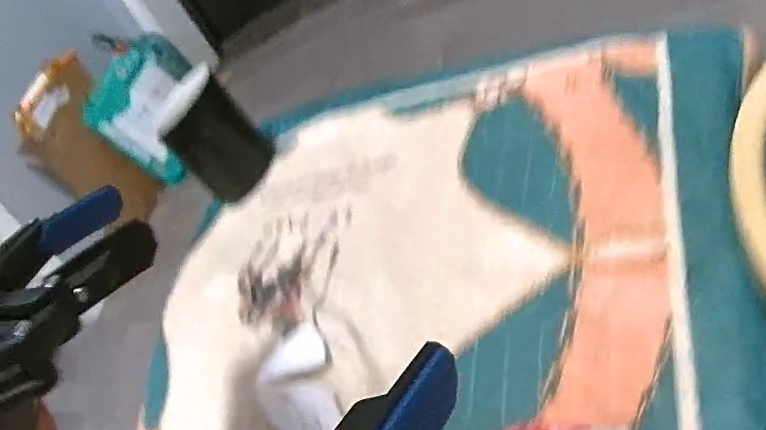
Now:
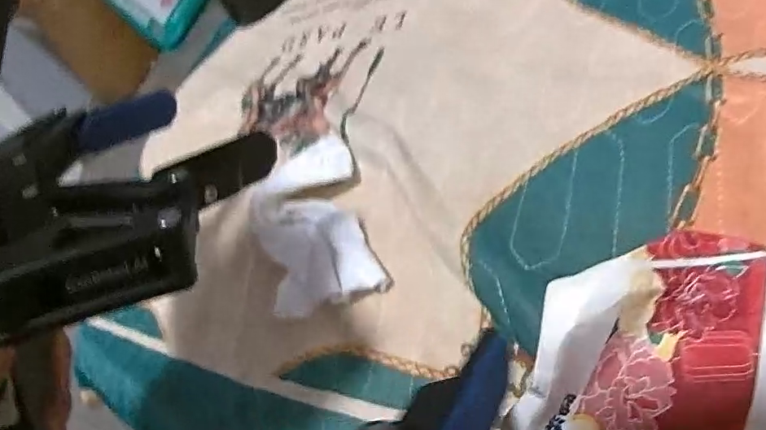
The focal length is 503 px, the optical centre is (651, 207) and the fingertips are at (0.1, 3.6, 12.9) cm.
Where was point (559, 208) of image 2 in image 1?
[465, 391]
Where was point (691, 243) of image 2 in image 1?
out of view
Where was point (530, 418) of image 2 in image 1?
out of view
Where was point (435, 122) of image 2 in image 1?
[379, 314]
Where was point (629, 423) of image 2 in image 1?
out of view
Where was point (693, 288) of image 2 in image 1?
out of view
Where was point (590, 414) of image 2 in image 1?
out of view
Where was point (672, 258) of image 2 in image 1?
out of view
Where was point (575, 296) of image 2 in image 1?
out of view
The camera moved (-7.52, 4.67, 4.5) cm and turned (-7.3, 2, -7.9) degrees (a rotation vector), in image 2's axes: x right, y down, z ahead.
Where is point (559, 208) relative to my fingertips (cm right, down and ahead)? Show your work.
In image 1: (465, 391)
Lens distortion: too large to triangulate
Depth by eye: about 18.4 cm
Right of the camera = (x - centre x) * depth / focal length = (559 - 651) * 18.4 / 503 = -3.4 cm
Down from the camera = (y - centre y) * depth / focal length = (208 - 207) * 18.4 / 503 = 0.0 cm
From the fingertips = (right, down, depth) - fingertips = (-3.4, 0.0, 18.4) - (0.1, 3.6, 12.9) = (-3.5, -3.6, 5.5) cm
Between the fingers? no
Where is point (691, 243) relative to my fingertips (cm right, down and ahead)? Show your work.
In image 1: out of view, so can't triangulate
Depth by eye: about 13.7 cm
Right of the camera = (x - centre x) * depth / focal length = (691 - 651) * 13.7 / 503 = 1.1 cm
Down from the camera = (y - centre y) * depth / focal length = (243 - 207) * 13.7 / 503 = 1.0 cm
From the fingertips = (right, down, depth) - fingertips = (1.1, 1.0, 13.7) - (0.1, 3.6, 12.9) = (1.0, -2.6, 0.8) cm
Between the fingers? no
